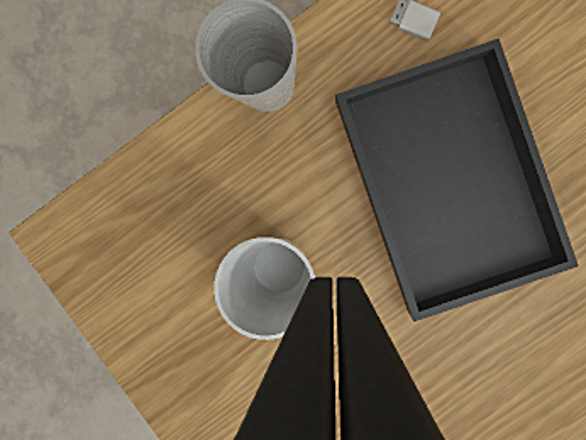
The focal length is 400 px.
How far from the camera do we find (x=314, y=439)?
0.224ft

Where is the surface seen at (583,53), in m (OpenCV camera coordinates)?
(0.282, -0.162, 0.353)

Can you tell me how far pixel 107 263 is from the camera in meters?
0.413

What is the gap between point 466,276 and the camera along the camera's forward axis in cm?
37.7

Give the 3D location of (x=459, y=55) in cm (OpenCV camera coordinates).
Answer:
(15.1, -14.9, 33.7)

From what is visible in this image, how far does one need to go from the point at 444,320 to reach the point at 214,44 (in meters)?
0.324

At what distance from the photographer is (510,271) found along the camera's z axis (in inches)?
14.61

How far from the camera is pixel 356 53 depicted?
37.4 centimetres

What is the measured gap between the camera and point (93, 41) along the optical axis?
104.7 cm

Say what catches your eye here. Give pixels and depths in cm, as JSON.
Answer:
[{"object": "plug", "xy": [415, 19], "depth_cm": 35.6}, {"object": "cup", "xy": [249, 53], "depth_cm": 35.6}, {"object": "tray", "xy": [456, 180], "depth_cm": 37.1}]

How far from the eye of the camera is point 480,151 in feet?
1.204

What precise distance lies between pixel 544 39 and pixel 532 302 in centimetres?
25.5

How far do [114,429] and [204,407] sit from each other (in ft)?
2.857

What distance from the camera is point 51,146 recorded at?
42.48 inches
